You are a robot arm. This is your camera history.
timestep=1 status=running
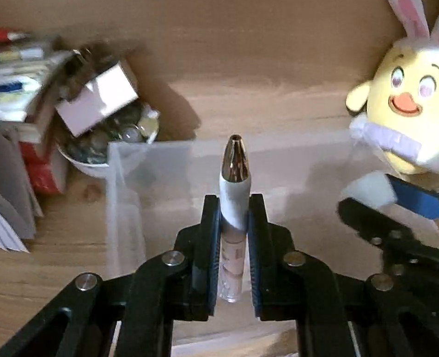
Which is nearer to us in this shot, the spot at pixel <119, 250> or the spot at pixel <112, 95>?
spot at pixel <119, 250>
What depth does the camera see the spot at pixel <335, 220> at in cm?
28.5
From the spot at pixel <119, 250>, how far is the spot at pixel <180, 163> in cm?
10.3
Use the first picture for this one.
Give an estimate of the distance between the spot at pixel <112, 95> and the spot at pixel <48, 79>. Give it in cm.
6.0
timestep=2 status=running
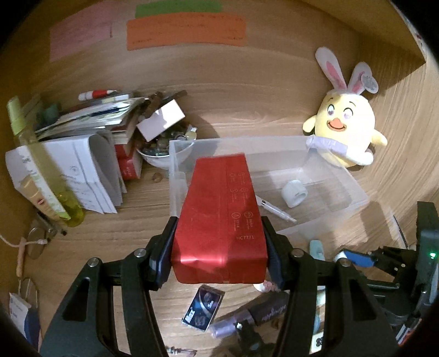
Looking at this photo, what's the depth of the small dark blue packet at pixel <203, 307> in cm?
13.9
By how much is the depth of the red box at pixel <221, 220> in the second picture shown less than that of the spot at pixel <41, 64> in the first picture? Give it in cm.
7.8
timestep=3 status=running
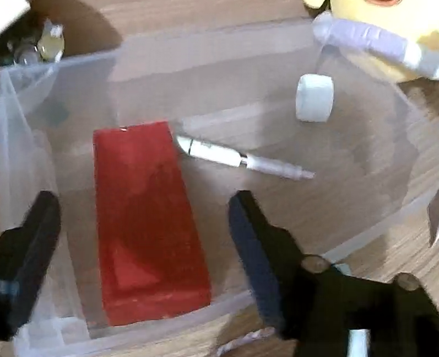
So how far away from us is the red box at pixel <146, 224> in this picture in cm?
18.8
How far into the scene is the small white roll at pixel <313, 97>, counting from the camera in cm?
26.1
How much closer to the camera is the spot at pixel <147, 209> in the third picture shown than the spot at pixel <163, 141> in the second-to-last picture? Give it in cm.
5.3
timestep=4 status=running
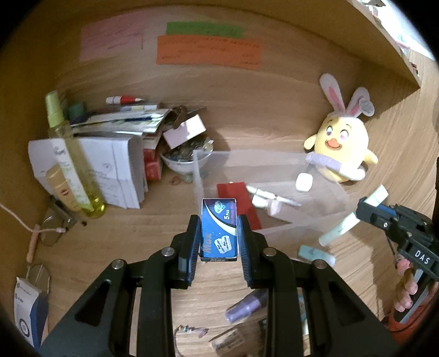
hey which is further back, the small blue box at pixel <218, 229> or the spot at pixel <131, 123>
spot at pixel <131, 123>
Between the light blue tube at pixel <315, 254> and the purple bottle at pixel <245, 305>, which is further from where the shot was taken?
light blue tube
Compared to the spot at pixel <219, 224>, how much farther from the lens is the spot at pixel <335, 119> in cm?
20.2
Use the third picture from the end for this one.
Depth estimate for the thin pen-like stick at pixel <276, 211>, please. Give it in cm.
22.9
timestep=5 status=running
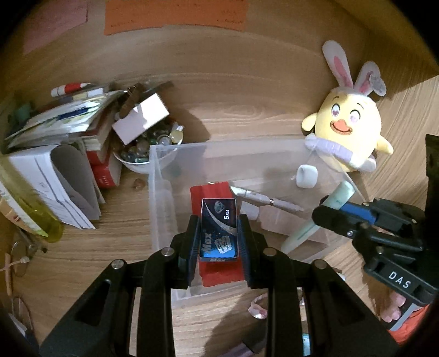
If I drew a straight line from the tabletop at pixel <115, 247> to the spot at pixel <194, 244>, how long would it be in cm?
15.0
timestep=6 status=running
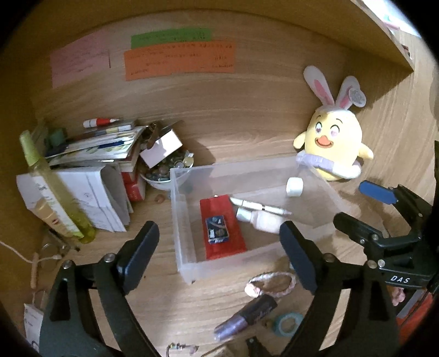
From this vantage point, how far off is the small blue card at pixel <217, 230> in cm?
23.1
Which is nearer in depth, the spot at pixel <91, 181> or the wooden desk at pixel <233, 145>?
spot at pixel <91, 181>
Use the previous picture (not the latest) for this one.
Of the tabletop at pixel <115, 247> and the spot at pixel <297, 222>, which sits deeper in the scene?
spot at pixel <297, 222>
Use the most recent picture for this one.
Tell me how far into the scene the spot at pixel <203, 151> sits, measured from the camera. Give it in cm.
38.5
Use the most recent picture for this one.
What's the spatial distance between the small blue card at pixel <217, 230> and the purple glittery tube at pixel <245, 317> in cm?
12.8
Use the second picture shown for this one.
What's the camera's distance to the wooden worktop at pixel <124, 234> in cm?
20.2
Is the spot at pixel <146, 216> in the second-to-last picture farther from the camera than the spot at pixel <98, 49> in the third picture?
No
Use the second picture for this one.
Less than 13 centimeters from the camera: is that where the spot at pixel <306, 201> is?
No
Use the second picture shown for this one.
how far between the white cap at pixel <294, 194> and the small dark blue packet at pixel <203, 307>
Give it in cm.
19.1
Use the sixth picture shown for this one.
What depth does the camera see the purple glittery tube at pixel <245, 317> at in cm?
14.6
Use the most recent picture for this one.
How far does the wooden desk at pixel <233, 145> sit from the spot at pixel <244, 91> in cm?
13.0
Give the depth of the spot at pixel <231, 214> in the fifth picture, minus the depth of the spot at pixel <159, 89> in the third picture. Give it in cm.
-10.3
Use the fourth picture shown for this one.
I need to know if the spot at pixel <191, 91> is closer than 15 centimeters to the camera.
No
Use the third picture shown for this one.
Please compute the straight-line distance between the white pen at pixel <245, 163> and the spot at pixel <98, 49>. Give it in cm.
18.5
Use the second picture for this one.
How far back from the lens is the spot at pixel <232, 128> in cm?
35.8
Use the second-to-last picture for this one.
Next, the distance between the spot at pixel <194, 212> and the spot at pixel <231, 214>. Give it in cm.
8.6
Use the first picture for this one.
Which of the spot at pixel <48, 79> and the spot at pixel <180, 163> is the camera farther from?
spot at pixel <180, 163>
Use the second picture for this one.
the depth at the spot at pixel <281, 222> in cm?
22.6
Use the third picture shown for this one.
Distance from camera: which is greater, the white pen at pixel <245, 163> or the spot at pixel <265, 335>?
white pen at pixel <245, 163>
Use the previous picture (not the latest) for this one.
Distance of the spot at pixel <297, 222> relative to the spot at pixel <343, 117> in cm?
21.9
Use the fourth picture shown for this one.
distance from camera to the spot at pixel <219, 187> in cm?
31.2
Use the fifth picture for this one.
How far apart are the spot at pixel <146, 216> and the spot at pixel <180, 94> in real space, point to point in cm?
19.3
